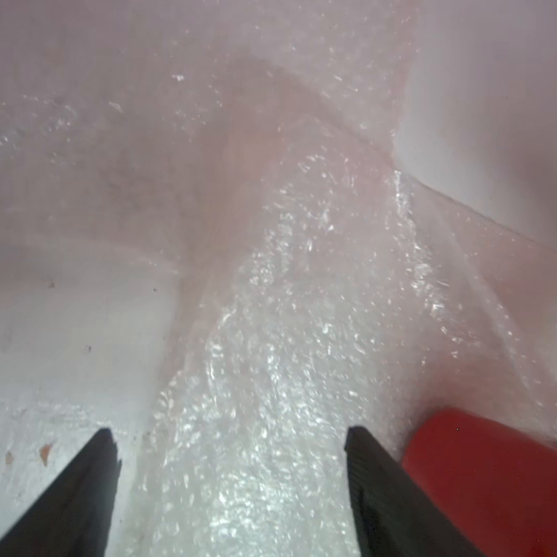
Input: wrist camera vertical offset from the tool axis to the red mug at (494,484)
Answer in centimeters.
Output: Go 7.5 cm down.
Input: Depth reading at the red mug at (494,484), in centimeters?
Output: Approximately 16.1 cm.
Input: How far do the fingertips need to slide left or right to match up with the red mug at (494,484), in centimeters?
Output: Roughly 12.5 cm to the right for the red mug at (494,484).
